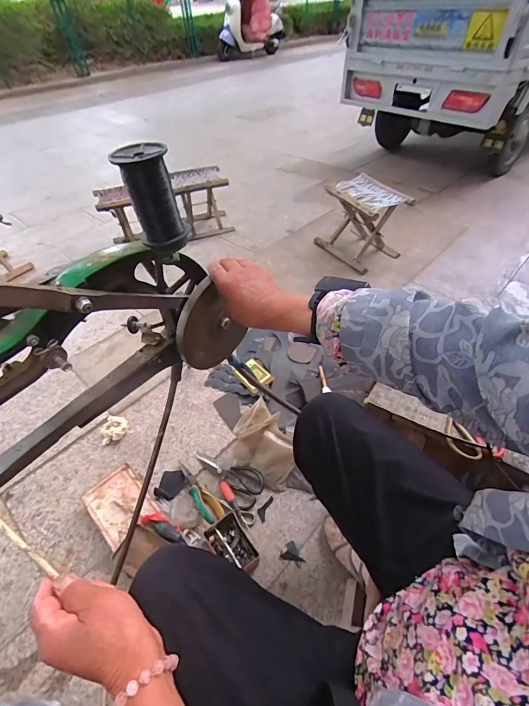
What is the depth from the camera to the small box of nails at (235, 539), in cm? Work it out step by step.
Edge pixels: (218, 520), (250, 574)
Actual size parallel to the image plane ≈ 13.6 cm
Size in the image = sqrt((250 - 218)^2 + (574 - 520)^2) = 63 px
Focal length ≈ 340 px
Distance from the camera = focal length * actual size / size in the image = 340 * 13.6 / 63 = 73.4 cm
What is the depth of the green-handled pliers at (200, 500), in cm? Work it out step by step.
Edge pixels: (179, 461), (219, 519)
Actual size parallel to the image plane ≈ 16.8 cm
Size in the image = sqrt((219 - 179)^2 + (519 - 461)^2) = 70 px
Distance from the camera = focal length * actual size / size in the image = 340 * 16.8 / 70 = 81.6 cm
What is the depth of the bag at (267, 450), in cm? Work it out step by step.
Edge pixels: (237, 422), (295, 467)
Actual size parallel to the image plane ≈ 17.8 cm
Size in the image = sqrt((295 - 237)^2 + (467 - 422)^2) = 73 px
Distance from the camera = focal length * actual size / size in the image = 340 * 17.8 / 73 = 82.9 cm
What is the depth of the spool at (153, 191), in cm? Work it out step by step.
Edge pixels: (132, 143), (179, 250)
Actual size parallel to the image plane ≈ 13.1 cm
Size in the image = sqrt((179 - 132)^2 + (250 - 143)^2) = 117 px
Distance from the camera = focal length * actual size / size in the image = 340 * 13.1 / 117 = 38.1 cm
